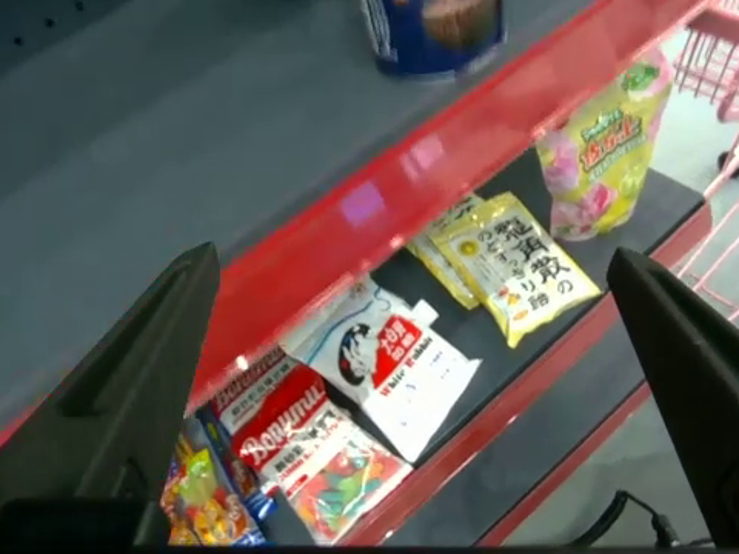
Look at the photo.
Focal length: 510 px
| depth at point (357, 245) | 226 mm |
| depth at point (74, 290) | 221 mm |
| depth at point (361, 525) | 528 mm |
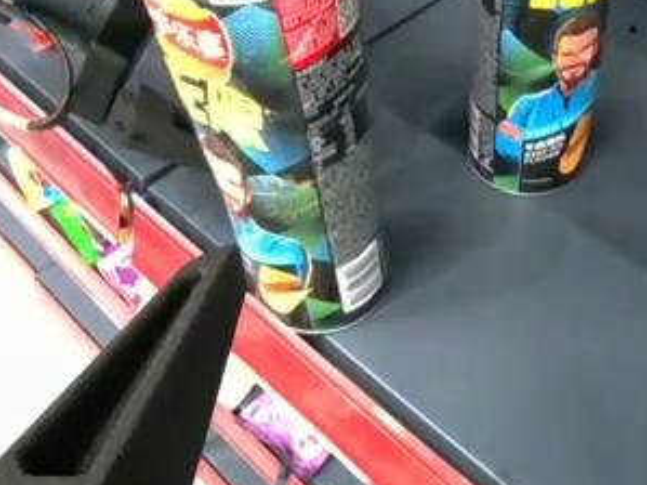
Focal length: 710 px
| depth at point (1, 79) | 519 mm |
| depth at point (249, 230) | 292 mm |
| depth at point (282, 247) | 292 mm |
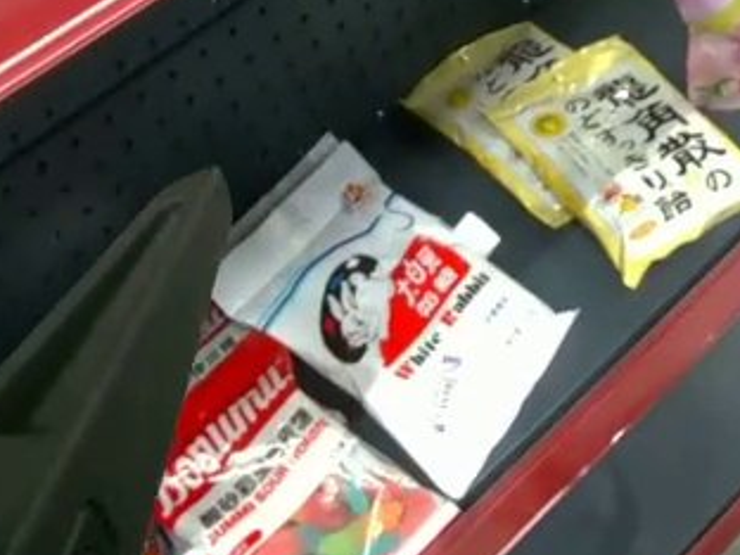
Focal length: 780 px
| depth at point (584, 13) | 641 mm |
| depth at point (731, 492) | 789 mm |
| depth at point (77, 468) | 84 mm |
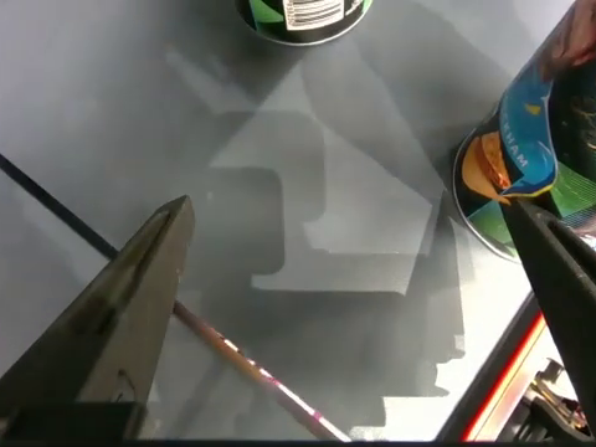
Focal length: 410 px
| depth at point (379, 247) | 161 mm |
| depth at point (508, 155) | 116 mm |
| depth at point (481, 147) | 134 mm |
